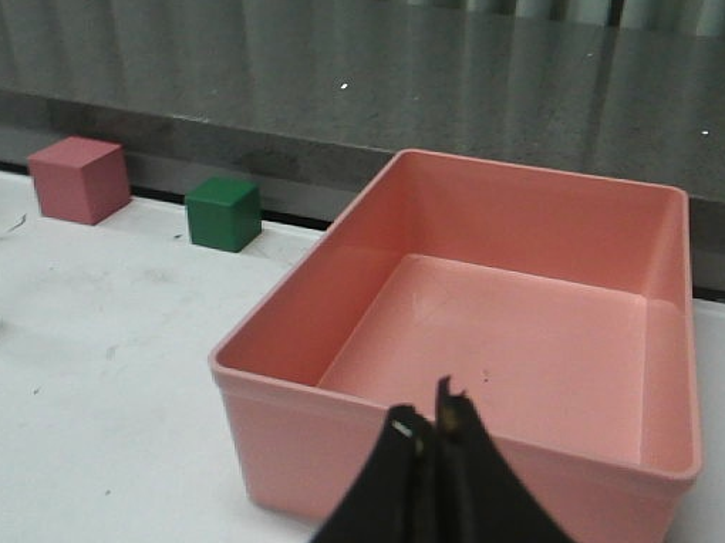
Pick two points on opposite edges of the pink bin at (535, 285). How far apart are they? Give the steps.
Real size ≈ 23.8 cm
Edge pixels: (261, 301), (695, 397)
Size in the image = sqrt((695 - 261)^2 + (397 - 301)^2) = 444 px
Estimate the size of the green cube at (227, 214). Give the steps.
Real size ≈ 6.6 cm
Edge pixels: (186, 214), (260, 214)
Size in the image = 260 - 186 = 74 px
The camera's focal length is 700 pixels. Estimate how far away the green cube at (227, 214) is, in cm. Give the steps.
Depth = focal length * real size / size in the image = 700 * 6.6 / 74 = 62.4 cm
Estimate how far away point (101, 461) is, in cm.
42.8
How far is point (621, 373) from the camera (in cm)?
51.2
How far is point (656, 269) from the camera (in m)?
0.572
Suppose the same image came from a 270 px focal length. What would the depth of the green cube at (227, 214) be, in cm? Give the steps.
Depth = focal length * real size / size in the image = 270 * 6.6 / 74 = 24.1 cm
